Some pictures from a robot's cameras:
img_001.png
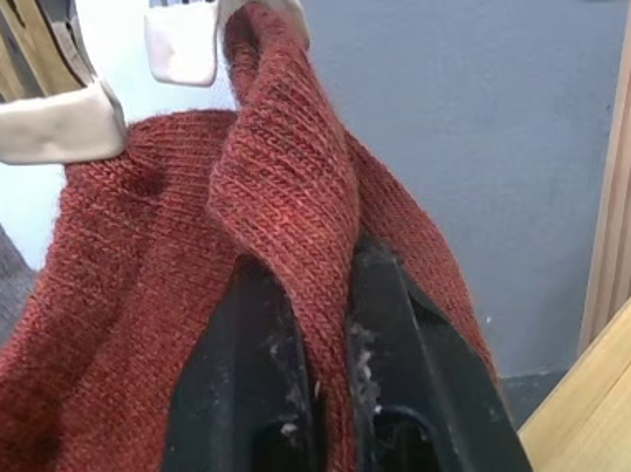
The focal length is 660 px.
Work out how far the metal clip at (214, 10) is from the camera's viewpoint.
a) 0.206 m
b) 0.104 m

b)

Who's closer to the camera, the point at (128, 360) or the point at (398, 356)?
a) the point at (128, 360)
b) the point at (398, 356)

b)

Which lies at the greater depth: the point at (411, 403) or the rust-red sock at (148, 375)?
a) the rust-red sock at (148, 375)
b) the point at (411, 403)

a)

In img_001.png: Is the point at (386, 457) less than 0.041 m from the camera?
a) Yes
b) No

b)

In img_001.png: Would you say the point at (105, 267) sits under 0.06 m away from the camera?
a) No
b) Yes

a)

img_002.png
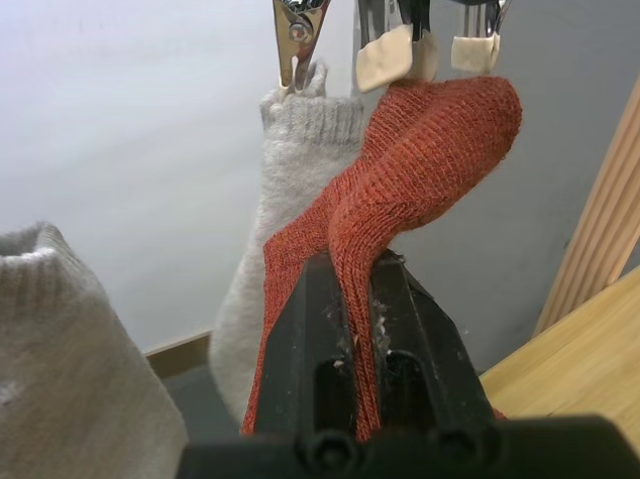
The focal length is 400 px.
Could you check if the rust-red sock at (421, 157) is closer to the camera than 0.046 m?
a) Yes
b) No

b)

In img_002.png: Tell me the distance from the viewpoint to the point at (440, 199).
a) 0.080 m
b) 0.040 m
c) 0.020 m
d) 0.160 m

a)

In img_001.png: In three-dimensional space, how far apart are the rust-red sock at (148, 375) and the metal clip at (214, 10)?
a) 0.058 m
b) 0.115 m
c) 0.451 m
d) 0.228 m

a)

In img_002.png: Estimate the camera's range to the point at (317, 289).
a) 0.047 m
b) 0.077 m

b)

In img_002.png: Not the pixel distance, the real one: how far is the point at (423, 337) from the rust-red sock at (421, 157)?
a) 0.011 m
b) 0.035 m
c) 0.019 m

b)

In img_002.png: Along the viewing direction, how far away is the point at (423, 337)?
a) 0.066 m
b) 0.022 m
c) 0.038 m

a)

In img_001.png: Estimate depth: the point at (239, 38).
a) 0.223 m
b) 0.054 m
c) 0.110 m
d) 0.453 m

c)

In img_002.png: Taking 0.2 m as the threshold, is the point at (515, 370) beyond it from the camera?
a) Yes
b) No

a)

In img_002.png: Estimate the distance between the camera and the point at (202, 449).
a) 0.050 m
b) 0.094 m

a)

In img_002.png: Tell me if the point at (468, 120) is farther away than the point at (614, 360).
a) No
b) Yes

a)

